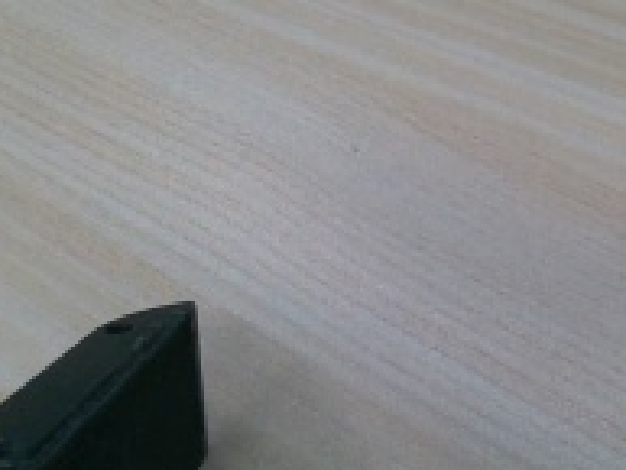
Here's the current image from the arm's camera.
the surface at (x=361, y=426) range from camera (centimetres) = 10
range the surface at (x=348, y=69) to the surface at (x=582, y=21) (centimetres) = 5
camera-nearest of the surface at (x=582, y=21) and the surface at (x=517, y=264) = surface at (x=517, y=264)
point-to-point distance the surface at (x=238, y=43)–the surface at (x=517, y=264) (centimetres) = 7
